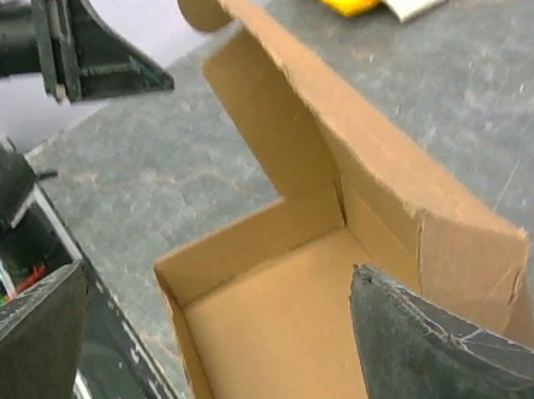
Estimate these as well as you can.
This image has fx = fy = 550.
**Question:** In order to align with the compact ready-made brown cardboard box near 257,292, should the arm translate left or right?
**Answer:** Right

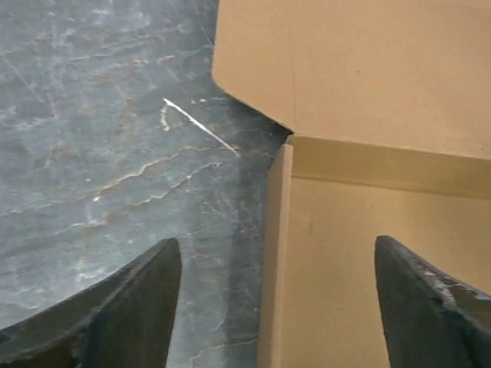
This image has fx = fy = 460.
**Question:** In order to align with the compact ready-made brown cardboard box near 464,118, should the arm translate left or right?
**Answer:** Right

